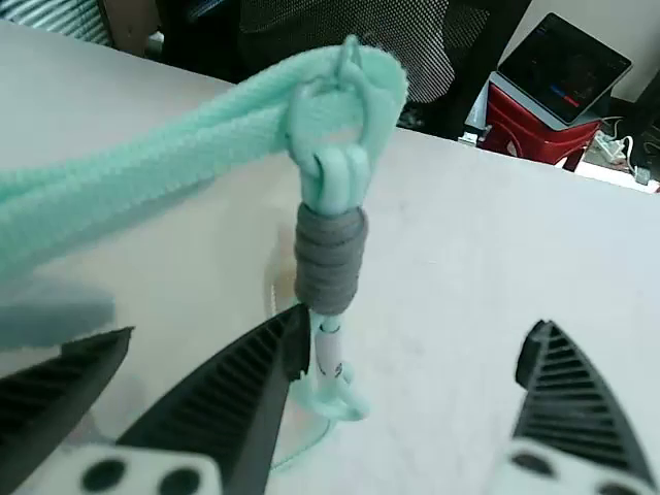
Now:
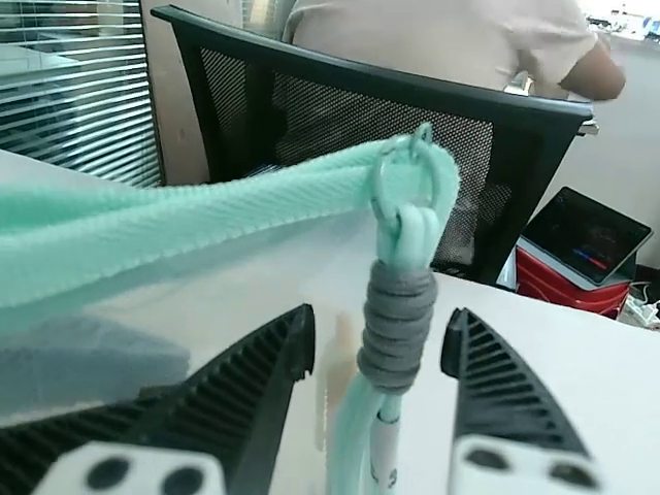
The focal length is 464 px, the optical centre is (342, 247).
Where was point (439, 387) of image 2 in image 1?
[391, 249]
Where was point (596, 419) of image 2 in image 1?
[534, 270]
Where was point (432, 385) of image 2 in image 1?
[384, 248]
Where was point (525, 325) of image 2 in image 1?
[480, 182]
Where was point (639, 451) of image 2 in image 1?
[570, 298]
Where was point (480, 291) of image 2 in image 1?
[439, 148]
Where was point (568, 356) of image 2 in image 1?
[518, 212]
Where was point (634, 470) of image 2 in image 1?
[562, 315]
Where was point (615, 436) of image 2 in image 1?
[549, 286]
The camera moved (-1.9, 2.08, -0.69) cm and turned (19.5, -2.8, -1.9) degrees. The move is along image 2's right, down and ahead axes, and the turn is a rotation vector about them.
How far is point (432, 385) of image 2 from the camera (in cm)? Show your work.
In image 1: (384, 248)
Lens distortion: small
Corrected for the turn = (384, 248) rotated by (-19.5, 2.8, 1.9) degrees = (408, 415)
Shift in y = 415 - 385 = 30 px
Pixels from centre = 415 - 247 = 168 px
Depth = (focal length · move down - pixels from centre · move ahead) / shift = (464 · 2.08 - 168 · (-0.69)) / 30 = (965.12 - (-115.92)) / 30 = 1081.04 / 30 = 36.0 cm
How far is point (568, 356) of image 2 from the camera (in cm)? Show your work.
In image 1: (518, 212)
Lens distortion: small
Corrected for the turn = (518, 212) rotated by (-19.5, 2.8, 1.9) degrees = (550, 381)
Shift in y = 381 - 356 = 25 px
Pixels from centre = 381 - 247 = 134 px
Depth = (focal length · move down - pixels from centre · move ahead) / shift = (464 · 2.08 - 134 · (-0.69)) / 25 = (965.12 - (-92.46)) / 25 = 1057.58 / 25 = 42.3 cm
